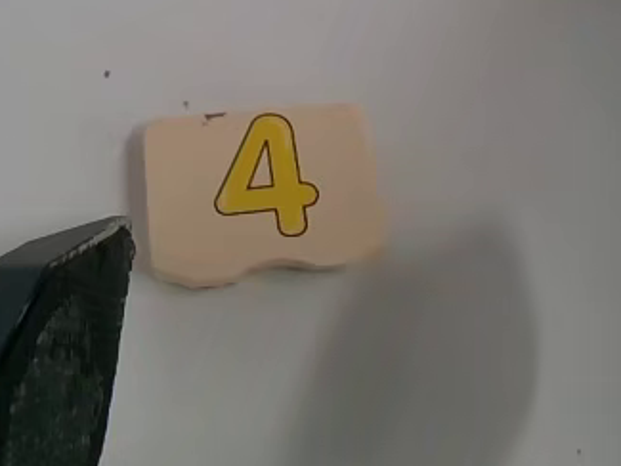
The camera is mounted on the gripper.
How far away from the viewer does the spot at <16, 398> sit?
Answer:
2.6 in.
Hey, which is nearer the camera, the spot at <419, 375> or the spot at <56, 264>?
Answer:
The spot at <56, 264>.
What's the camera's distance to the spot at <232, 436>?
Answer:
4.3 in.
